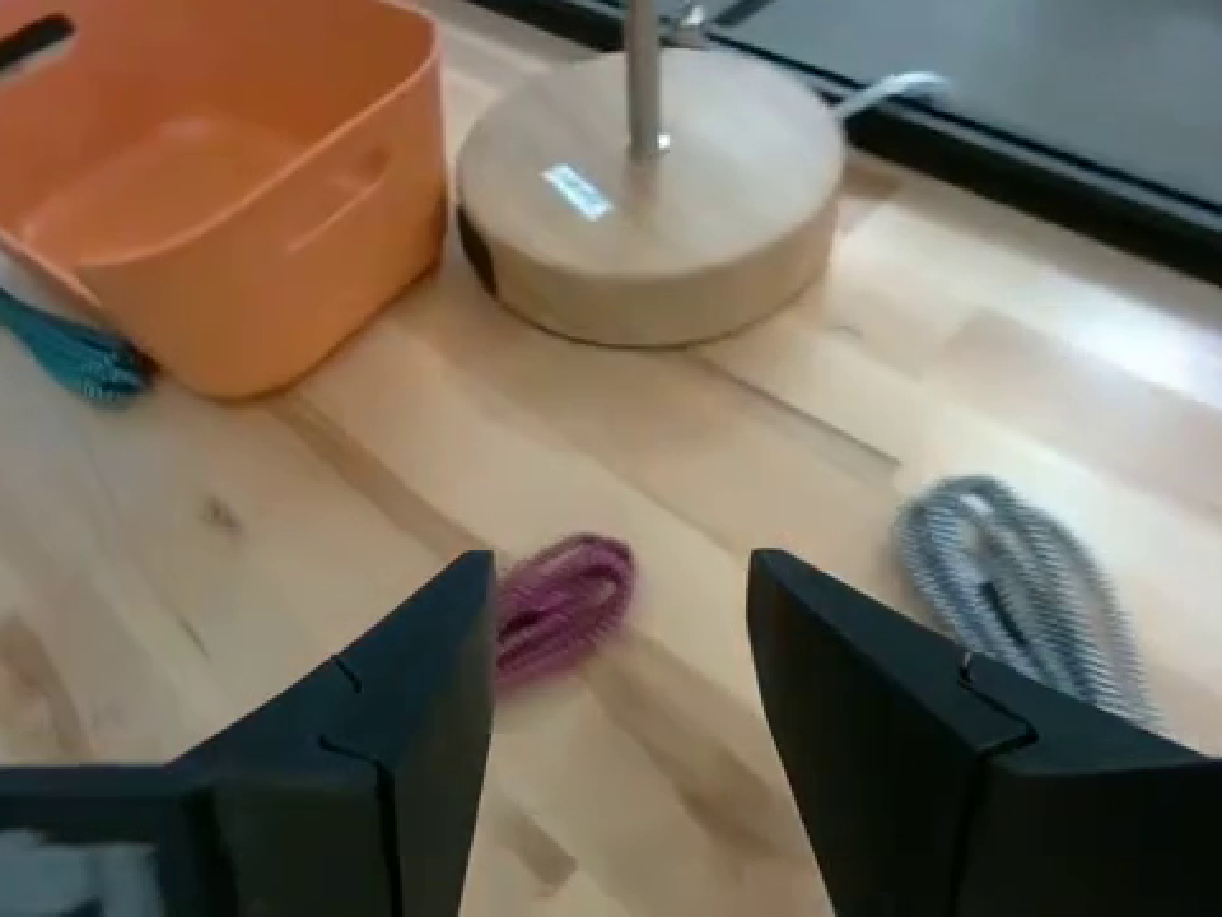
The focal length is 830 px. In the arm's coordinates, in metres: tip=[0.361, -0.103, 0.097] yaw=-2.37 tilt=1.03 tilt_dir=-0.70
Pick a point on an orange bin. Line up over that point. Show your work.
Orange bin: at (187, 143)
Going straight down, the gripper lands at: (687, 816)
Error right in the image ≈ -0.206 m
Error up in the image ≈ 0.303 m
Image right, in the arm's axes = (cos(yaw), sin(yaw)) = (cos(-2.37), sin(-2.37)) = (-0.717, -0.697)
Image up, in the arm's axes = (-sin(yaw), cos(yaw)) = (0.697, -0.717)
Move = error right × image right + error up × image up = -0.206 × (-0.717, -0.697) + 0.303 × (0.697, -0.717) = (0.359, -0.074) m
Target = tip + move = (0.361, -0.103) + (0.359, -0.074) = (0.720, -0.177) m
Length of the move = √(0.359² + (-0.074)²) = 0.367 m
Lined up before moving (within 0.02 m)? 0.367 ≥ 0.02, so no
